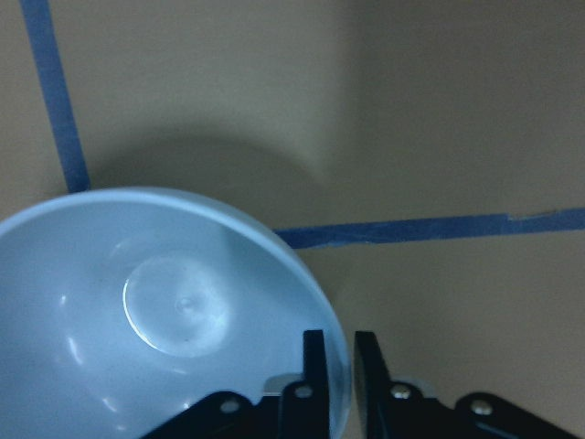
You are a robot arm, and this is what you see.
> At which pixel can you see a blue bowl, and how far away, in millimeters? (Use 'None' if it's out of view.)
(x=174, y=311), 187 millimetres
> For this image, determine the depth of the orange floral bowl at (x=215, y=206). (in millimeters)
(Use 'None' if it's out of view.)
None
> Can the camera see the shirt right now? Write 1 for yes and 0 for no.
0
